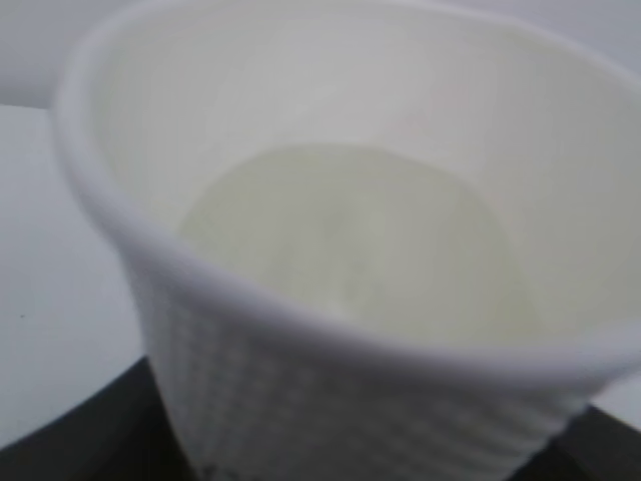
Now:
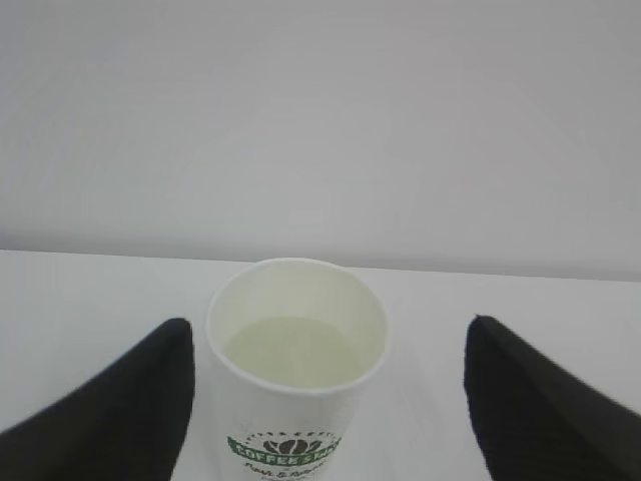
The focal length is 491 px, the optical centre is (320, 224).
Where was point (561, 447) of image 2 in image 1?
on the gripper
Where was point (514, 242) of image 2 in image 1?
out of view
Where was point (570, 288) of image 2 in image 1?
out of view
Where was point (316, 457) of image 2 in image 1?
out of view
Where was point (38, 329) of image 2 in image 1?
out of view
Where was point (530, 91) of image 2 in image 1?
out of view
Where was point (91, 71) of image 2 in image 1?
out of view
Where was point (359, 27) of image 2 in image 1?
out of view
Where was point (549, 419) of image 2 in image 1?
on the gripper
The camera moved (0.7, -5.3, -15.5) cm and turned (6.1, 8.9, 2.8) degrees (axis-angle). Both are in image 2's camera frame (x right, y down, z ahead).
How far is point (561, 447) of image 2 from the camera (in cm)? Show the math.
In image 1: it moves with the camera, so can't triangulate
Estimated depth ~ 7.3 cm
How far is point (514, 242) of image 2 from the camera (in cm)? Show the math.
In image 1: out of view, so can't triangulate
Estimated depth ~ 50.6 cm
